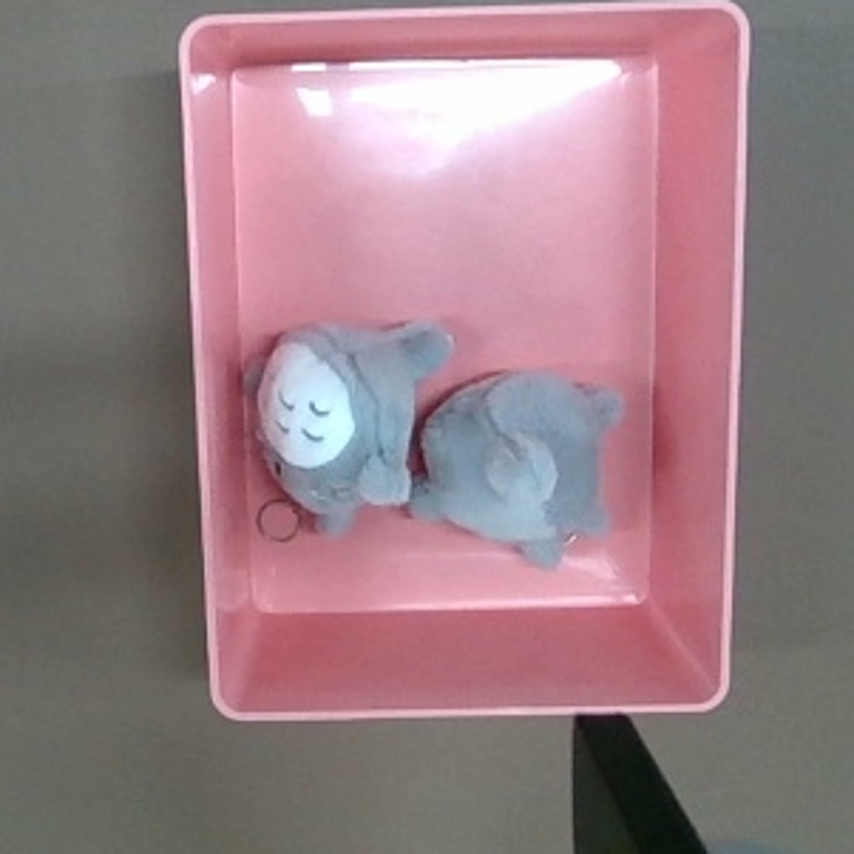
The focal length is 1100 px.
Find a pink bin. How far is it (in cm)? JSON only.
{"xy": [514, 174], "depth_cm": 56.9}
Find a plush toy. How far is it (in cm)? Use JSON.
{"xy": [514, 444], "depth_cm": 51.3}
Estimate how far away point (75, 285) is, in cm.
58.4
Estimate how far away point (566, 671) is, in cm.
54.1
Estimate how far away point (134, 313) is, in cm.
58.6
